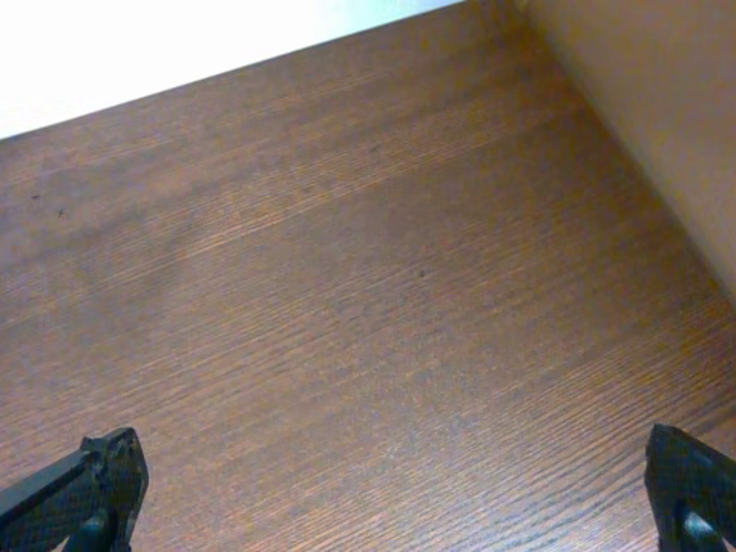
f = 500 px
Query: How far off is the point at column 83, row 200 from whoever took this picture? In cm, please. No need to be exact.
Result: That's 37cm.
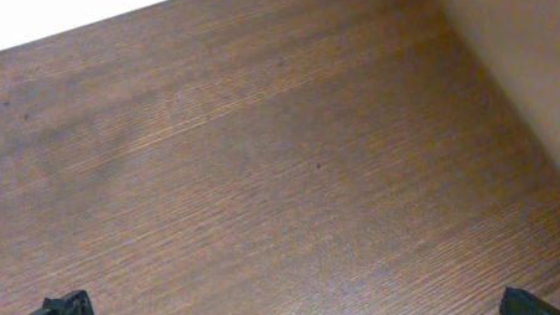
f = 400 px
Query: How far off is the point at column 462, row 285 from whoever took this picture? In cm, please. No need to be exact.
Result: That's 33cm.
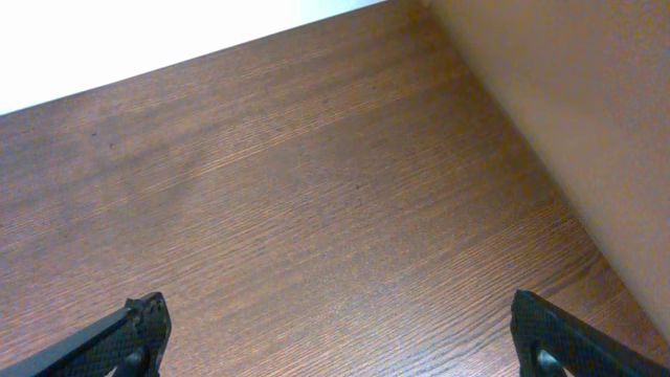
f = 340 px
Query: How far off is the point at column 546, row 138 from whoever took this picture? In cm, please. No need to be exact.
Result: That's 38cm.
